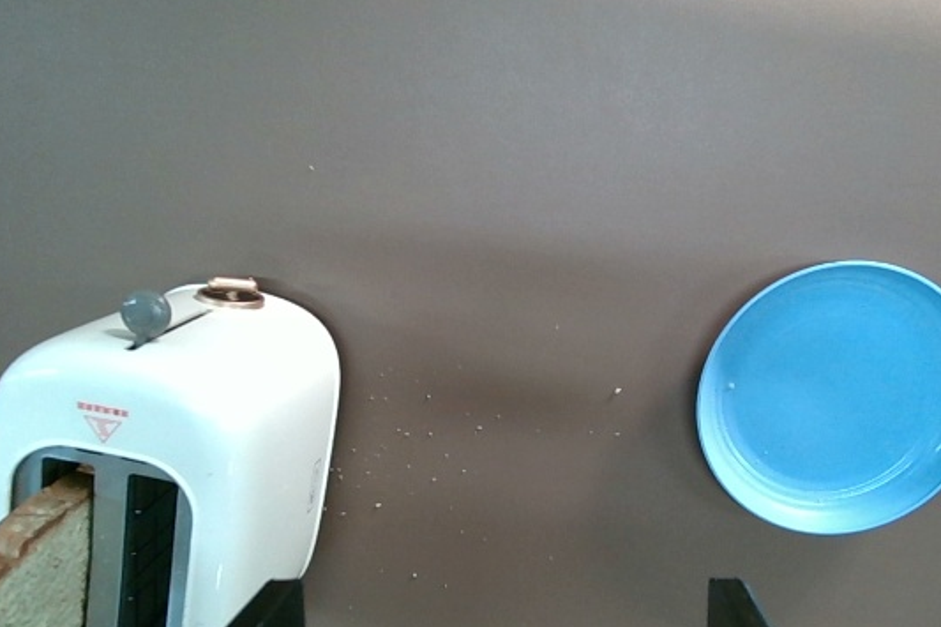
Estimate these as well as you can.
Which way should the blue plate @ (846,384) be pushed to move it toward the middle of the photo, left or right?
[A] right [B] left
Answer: B
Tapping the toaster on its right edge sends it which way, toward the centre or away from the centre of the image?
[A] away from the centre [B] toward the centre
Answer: A
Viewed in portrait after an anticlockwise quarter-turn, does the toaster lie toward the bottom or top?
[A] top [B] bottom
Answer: B
